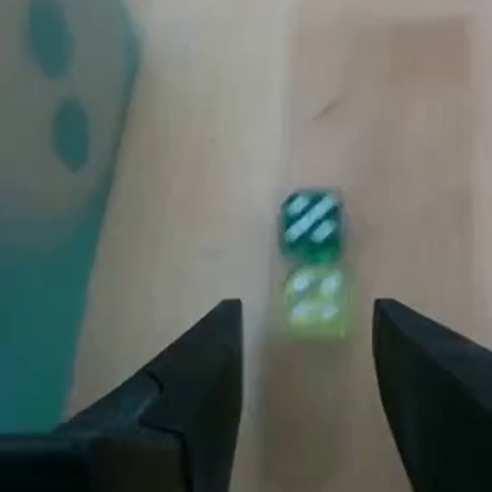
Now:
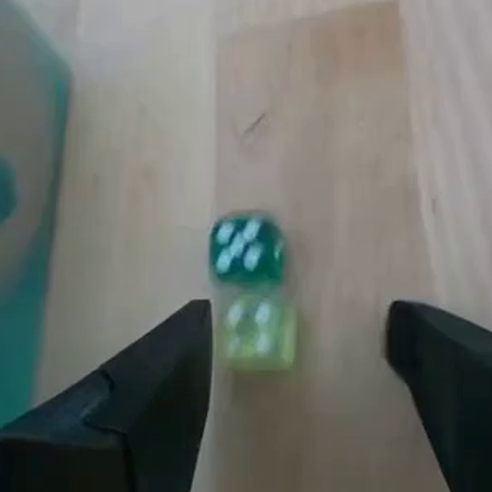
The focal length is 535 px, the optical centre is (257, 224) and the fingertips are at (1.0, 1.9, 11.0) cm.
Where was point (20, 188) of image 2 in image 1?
[93, 137]
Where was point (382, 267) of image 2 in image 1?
[436, 258]
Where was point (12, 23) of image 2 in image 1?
out of view
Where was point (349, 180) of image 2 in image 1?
[412, 174]
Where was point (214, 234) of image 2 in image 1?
[286, 205]
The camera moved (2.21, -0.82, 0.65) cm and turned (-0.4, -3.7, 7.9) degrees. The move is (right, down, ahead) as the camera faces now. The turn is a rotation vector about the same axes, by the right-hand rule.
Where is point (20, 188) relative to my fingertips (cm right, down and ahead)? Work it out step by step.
Same point in image 1: (93, 137)
Lens distortion: small
With the camera's turn undone = (93, 137) rotated by (0.4, 3.7, -7.9) degrees = (119, 155)
Parallax in x = 119 - 20 = 99 px
Pixels from centre = 119 - 257 = -138 px
Depth = (focal length * move right - pixels from centre * move ahead) / parallax = (535 * 2.21 - (-138) * 0.65) / 99 = (1182.35 - (-89.7)) / 99 = 1272.05 / 99 = 12.8 cm
Right of the camera = (x - centre x) * depth / focal length = (20 - 257) * 12.8 / 535 = -5.7 cm
Down from the camera = (y - centre y) * depth / focal length = (188 - 224) * 12.8 / 535 = -0.9 cm
Offset = (right, down, depth) - fingertips = (-5.7, -0.9, 12.8) - (1.0, 1.9, 11.0) = (-6.7, -2.8, 1.8) cm
Between the fingers? no
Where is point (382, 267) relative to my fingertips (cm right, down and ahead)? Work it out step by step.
Same point in image 1: (436, 258)
Lens distortion: small
With the camera's turn undone = (436, 258) rotated by (0.4, 3.7, -7.9) degrees = (478, 227)
Parallax in x = 478 - 382 = 96 px
Pixels from centre = 478 - 257 = 221 px
Depth = (focal length * move right - pixels from centre * move ahead) / parallax = (535 * 2.21 - 221 * 0.65) / 96 = (1182.35 - 143.65) / 96 = 1038.7 / 96 = 10.8 cm
Right of the camera = (x - centre x) * depth / focal length = (382 - 257) * 10.8 / 535 = 2.5 cm
Down from the camera = (y - centre y) * depth / focal length = (267 - 224) * 10.8 / 535 = 0.9 cm
Offset = (right, down, depth) - fingertips = (2.5, 0.9, 10.8) - (1.0, 1.9, 11.0) = (1.5, -1.0, -0.2) cm
Between the fingers? maybe
